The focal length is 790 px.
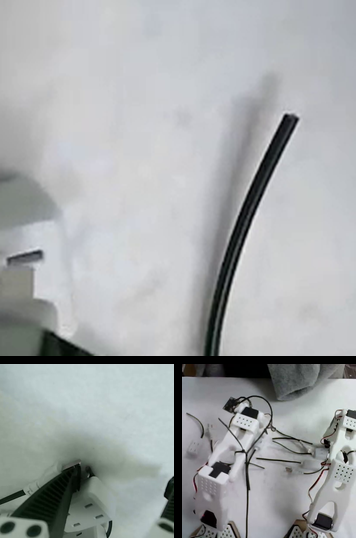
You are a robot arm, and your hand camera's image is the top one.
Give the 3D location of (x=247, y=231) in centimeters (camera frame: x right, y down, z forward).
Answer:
(1.6, 1.2, 18.6)

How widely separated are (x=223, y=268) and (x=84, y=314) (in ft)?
0.113

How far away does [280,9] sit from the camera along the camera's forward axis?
0.174m

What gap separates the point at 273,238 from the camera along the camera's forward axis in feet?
0.638

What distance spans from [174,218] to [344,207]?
1.71 inches

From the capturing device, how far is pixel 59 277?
16.5 cm

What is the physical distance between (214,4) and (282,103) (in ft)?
0.094

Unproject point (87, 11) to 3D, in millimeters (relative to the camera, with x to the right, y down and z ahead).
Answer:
(-18, -33, 157)

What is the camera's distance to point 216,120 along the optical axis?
0.580ft

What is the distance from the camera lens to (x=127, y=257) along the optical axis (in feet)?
0.597

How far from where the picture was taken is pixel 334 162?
0.194 m

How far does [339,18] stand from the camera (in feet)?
0.591

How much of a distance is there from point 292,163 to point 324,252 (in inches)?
1.06

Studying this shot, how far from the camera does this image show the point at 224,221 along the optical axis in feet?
0.615

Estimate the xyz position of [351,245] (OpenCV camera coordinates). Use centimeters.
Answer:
(4.2, 1.7, 20.5)

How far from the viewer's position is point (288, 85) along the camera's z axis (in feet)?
0.594

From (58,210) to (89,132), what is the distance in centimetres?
1.8

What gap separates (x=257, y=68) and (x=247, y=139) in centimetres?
1.6
